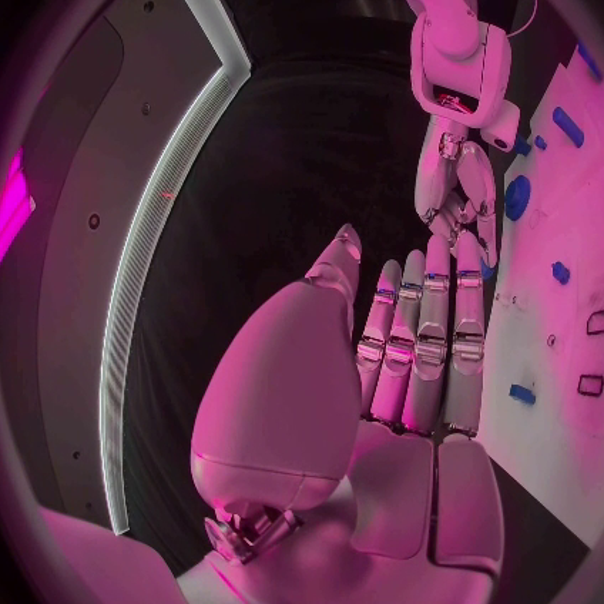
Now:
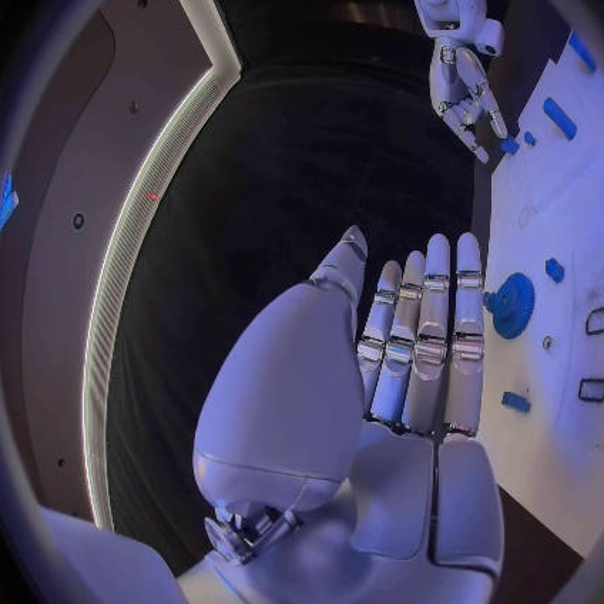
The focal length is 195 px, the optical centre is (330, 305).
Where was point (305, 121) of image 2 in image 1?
[317, 118]
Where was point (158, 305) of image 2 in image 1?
[173, 300]
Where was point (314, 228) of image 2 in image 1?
[328, 225]
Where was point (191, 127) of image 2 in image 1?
[203, 125]
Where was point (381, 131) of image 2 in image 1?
[393, 128]
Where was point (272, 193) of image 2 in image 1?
[286, 190]
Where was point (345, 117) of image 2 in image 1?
[357, 114]
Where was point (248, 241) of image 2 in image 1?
[263, 237]
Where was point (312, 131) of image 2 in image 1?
[325, 128]
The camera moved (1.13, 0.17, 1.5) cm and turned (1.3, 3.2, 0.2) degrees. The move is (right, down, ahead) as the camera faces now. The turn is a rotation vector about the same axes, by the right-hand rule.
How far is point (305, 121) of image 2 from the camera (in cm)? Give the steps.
In image 1: (317, 118)
Lens distortion: small
Without the rotation = (317, 118) rotated by (-1.3, -3.2, -0.2) degrees = (306, 125)
Parallax in y = 125 - 121 = 4 px, too small to triangulate
Depth ≈ 79.3 cm
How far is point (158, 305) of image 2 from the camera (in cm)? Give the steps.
In image 1: (173, 300)
Lens distortion: too large to triangulate
Depth ≈ 78.0 cm
